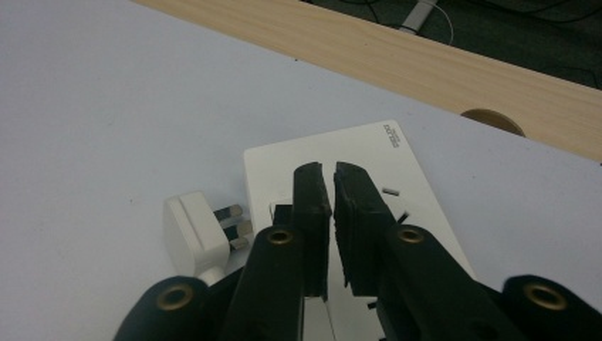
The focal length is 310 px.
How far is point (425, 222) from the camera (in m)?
0.135
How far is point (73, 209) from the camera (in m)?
0.170
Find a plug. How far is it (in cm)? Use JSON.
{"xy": [199, 242], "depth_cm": 12.3}
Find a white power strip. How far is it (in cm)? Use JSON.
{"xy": [371, 145], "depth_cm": 15.6}
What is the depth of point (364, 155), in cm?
15.4
